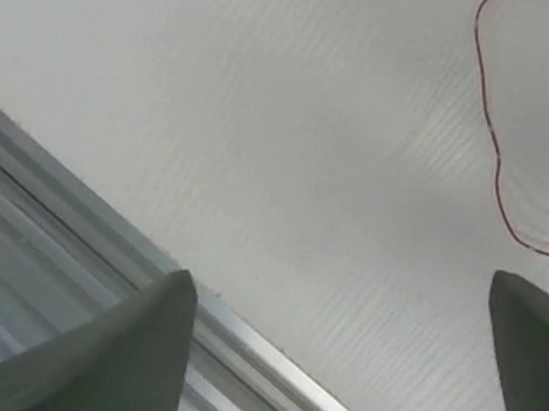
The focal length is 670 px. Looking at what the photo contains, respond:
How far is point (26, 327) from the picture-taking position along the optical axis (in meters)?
0.404

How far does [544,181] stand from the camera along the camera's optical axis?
0.303 metres

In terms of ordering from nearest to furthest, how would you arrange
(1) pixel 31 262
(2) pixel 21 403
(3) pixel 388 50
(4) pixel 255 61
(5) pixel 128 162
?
1. (2) pixel 21 403
2. (3) pixel 388 50
3. (4) pixel 255 61
4. (5) pixel 128 162
5. (1) pixel 31 262

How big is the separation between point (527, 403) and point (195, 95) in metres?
0.275

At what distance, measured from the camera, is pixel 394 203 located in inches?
12.90

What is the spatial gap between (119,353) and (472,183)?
242mm

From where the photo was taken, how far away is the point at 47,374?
9.2 centimetres

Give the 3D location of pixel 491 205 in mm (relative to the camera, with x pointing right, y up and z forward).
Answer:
(104, 0, 312)

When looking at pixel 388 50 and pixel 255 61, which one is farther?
pixel 255 61

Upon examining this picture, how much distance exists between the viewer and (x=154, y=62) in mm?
367

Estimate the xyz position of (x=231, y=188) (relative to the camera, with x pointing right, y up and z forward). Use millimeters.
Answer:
(-22, 9, 356)

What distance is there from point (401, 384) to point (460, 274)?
2.52 inches

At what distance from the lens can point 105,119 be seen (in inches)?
14.92

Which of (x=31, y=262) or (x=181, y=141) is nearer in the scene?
(x=181, y=141)

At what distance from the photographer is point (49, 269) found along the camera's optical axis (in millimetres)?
397

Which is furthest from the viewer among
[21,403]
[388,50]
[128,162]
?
[128,162]

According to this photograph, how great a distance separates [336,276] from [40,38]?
0.212 metres

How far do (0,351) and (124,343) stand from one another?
1.108 ft

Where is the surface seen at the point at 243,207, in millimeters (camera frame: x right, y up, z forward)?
(-15, -1, 355)

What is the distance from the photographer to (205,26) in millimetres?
355

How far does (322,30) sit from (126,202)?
0.466 ft

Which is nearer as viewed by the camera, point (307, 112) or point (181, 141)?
point (307, 112)

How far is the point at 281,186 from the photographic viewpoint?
34.7 cm
